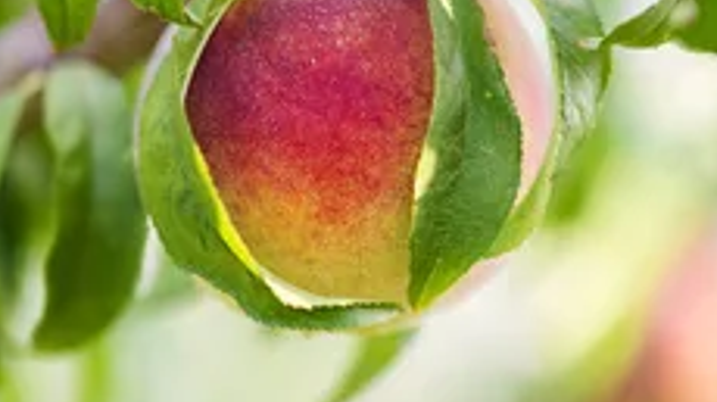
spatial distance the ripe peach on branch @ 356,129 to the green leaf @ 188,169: 4.0 centimetres
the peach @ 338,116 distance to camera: 63.8 centimetres
